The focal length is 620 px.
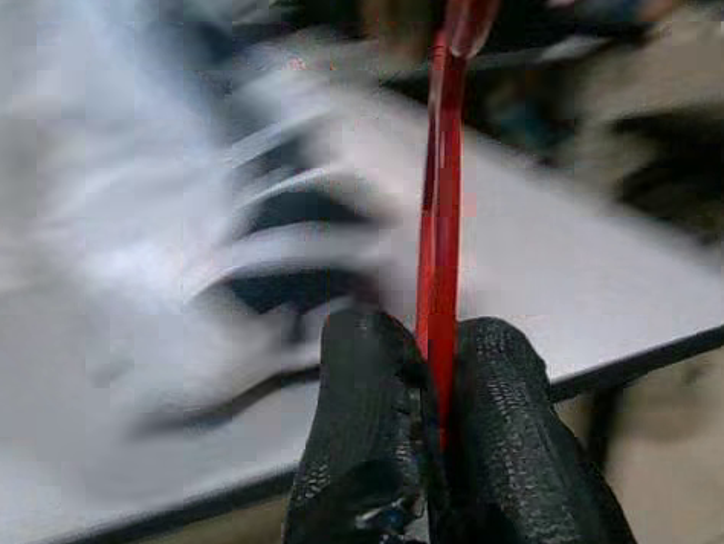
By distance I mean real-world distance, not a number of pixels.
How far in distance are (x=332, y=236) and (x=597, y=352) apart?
154 millimetres

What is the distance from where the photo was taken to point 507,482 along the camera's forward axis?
60 millimetres

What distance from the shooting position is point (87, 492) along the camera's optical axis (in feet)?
0.845

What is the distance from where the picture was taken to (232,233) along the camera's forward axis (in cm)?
30.3

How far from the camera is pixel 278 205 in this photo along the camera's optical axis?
0.969ft

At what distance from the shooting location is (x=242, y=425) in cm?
28.7

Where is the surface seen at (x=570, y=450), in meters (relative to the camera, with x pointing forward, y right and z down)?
(0.063, 0.022, 0.019)

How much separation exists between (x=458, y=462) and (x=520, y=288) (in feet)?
1.083

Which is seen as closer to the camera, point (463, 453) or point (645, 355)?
point (463, 453)

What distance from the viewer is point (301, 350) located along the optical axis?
1.030 ft

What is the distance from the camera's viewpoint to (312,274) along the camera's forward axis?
301mm

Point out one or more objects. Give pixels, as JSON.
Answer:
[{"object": "thin red hanger", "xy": [442, 184]}]

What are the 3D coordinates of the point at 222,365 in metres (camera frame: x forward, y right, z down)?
(0.292, -0.066, 0.045)

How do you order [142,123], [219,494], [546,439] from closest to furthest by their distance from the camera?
[546,439]
[219,494]
[142,123]

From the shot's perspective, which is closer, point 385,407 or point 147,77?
point 385,407

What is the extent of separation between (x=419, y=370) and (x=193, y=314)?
236 mm

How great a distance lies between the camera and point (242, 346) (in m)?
0.296

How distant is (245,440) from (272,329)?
5.5cm
